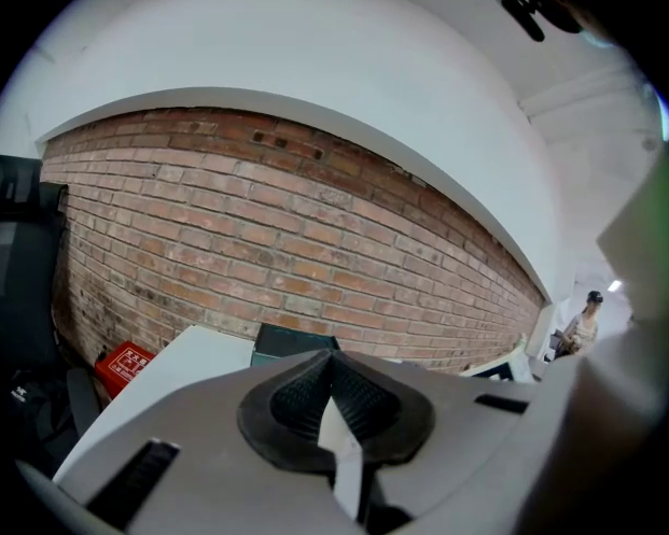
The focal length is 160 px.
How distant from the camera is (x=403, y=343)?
0.610 metres

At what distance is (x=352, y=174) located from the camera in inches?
18.80

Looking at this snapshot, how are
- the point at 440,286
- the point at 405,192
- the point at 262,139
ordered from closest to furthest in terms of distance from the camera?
the point at 262,139
the point at 405,192
the point at 440,286

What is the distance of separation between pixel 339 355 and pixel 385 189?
1.789ft

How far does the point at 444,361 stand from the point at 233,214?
1133 mm

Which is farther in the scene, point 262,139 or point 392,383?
point 262,139

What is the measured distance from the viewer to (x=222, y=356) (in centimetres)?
35.5

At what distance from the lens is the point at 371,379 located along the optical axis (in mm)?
69

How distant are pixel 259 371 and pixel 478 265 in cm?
97.6

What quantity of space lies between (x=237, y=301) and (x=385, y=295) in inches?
19.29

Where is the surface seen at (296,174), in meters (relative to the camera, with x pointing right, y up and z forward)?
(-0.111, 0.278, 0.441)

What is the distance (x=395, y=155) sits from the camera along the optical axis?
0.416 m

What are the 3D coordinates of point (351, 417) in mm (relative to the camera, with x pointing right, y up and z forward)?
(11, -91, 78)

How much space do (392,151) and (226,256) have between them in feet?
1.891

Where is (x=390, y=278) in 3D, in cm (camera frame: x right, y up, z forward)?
(19.6, -3.8, 55.3)

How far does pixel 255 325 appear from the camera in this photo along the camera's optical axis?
1.543ft

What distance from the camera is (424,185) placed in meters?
0.538

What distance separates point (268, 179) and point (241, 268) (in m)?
0.277

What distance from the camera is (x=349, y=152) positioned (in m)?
0.463

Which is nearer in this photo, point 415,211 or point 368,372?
point 368,372

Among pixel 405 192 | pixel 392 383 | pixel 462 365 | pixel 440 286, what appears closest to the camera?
pixel 392 383

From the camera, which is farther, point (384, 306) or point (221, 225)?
point (384, 306)

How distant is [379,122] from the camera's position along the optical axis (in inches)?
13.06
